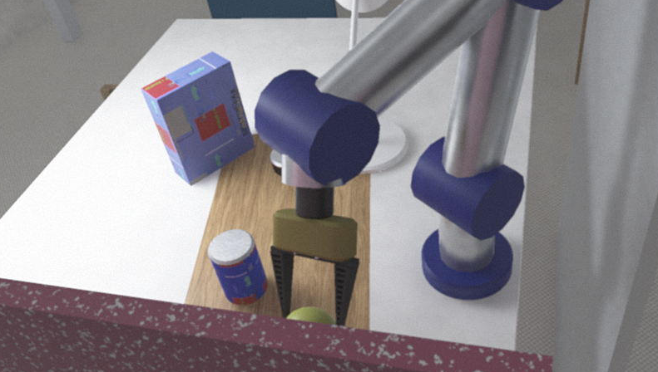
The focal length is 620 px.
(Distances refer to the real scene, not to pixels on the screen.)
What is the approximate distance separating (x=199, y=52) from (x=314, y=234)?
1.058 meters

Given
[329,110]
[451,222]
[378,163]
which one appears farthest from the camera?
[378,163]

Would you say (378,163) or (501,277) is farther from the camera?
(378,163)

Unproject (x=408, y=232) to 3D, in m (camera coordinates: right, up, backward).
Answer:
(0.139, -0.082, -1.086)

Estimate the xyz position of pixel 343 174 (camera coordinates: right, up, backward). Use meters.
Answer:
(0.017, 0.014, -0.760)

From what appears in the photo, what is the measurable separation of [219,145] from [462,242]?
0.570 meters

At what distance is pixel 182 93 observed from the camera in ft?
3.796

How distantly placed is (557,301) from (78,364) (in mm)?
1614

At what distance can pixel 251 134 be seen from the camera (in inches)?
51.67

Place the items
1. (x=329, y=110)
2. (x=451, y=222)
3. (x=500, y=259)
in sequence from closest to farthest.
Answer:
(x=329, y=110) → (x=451, y=222) → (x=500, y=259)

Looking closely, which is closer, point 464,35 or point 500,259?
point 464,35

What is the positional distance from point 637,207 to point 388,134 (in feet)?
2.032

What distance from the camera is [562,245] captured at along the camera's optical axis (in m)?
1.772

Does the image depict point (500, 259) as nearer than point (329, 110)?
No

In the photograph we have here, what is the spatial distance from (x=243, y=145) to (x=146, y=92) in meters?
0.238

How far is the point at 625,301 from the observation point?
2.424ft

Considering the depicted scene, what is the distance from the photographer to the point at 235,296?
1002mm

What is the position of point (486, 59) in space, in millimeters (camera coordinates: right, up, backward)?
(189, 153, -753)

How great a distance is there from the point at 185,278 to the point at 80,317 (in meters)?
0.718

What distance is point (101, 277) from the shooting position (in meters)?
1.115

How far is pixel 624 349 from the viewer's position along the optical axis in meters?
0.784

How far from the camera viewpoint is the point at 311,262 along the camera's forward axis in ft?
3.502

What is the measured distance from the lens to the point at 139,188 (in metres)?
1.290
